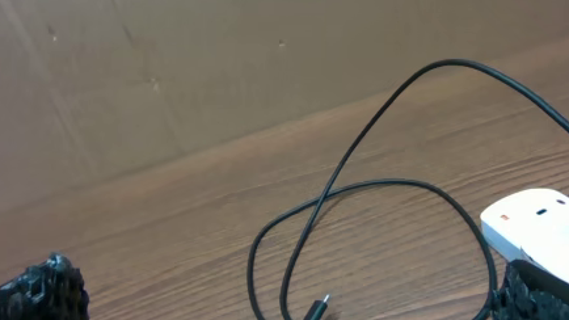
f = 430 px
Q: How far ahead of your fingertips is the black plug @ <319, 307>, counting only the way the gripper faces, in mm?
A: 149 mm
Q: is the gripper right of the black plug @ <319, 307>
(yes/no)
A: no
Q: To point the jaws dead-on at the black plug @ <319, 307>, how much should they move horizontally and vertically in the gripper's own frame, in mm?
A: right by 15 mm and down by 173 mm
